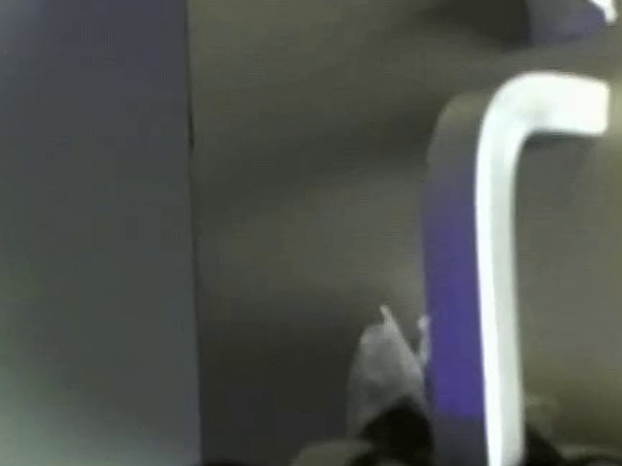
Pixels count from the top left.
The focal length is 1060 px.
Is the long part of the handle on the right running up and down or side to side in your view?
It runs up and down in the view.
Checking: how far is the spot at (481, 325) from my camera right now (mm)?
134 millimeters.
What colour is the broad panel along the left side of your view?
Bluish grey
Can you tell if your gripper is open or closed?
No, its fingers aren't clearly visible
Give me the range from the camera to the silver bar handle at (467, 276). Measure in mm.
136 millimeters.
Camera distance of the spot at (143, 179) (mm)?
571 millimeters.
